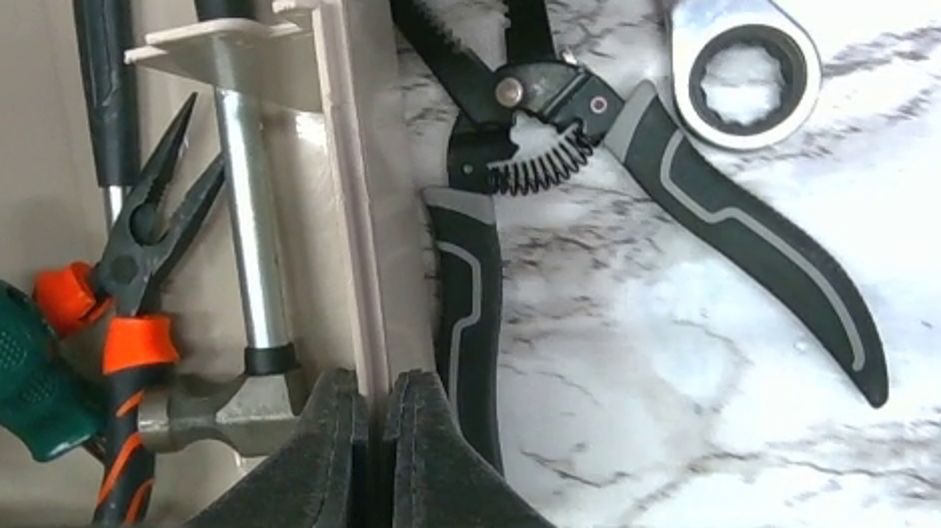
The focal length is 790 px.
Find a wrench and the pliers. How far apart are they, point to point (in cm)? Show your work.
Wrench: at (717, 13), depth ≈ 20.5 cm
Pliers: at (147, 243), depth ≈ 22.7 cm
Difference in the image plane ≈ 16.8 cm
Depth difference = 22.7 − 20.5 = 2.2 cm
Straight-line distance = √(difference in the image plane² + depth difference²) = √(16.8² + 2.2²) = 16.9 cm
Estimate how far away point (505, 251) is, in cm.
23.3
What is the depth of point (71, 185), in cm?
24.3
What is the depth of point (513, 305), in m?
0.234
